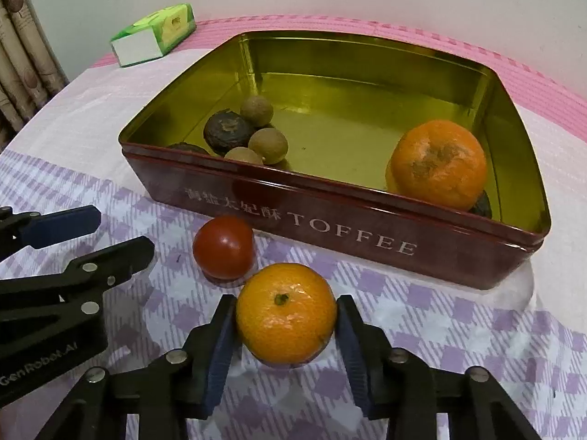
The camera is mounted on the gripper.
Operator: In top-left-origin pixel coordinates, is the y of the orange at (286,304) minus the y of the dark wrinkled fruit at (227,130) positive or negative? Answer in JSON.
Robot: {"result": "positive"}
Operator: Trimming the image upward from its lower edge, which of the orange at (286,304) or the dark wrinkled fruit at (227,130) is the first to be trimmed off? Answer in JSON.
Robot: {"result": "the orange"}
